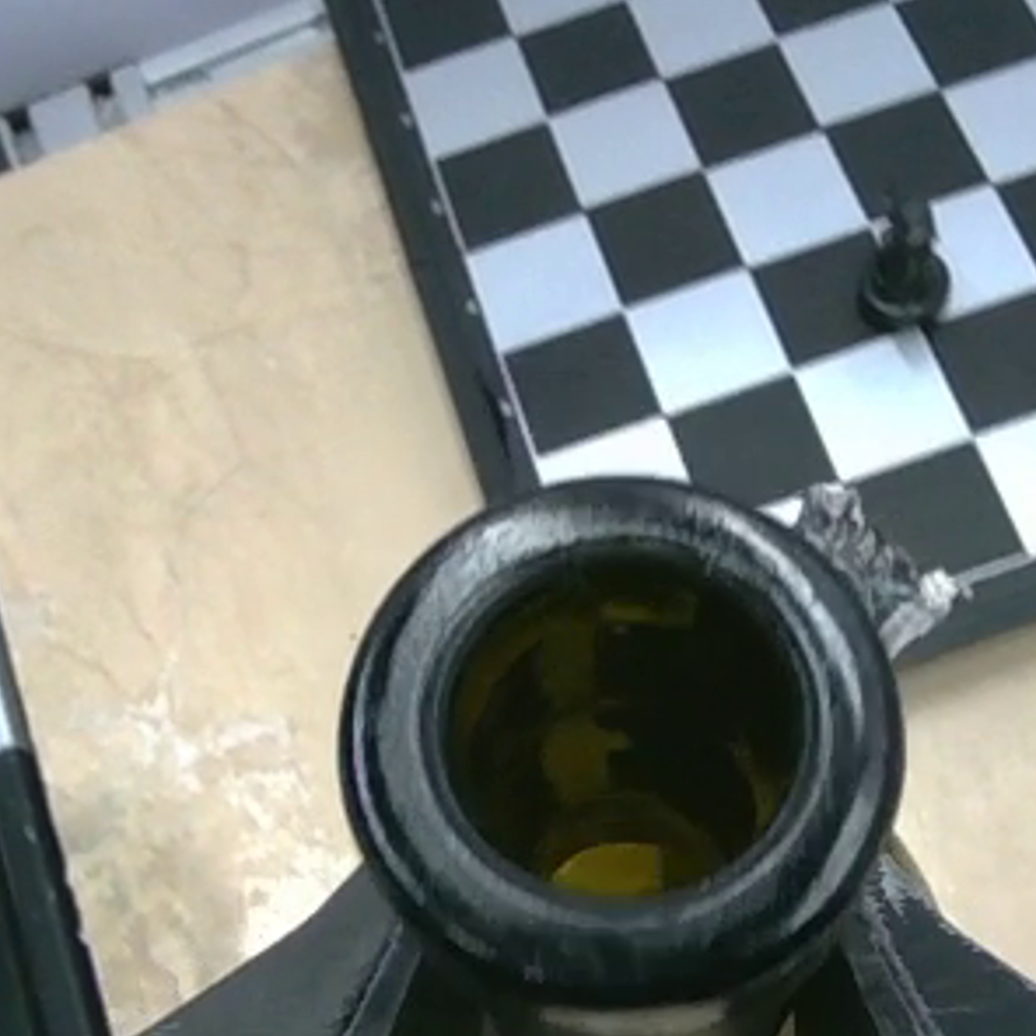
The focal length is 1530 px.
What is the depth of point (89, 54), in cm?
52.9
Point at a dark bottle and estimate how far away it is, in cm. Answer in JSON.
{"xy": [621, 733], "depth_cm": 10.1}
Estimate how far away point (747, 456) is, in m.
0.389
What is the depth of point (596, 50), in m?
0.448
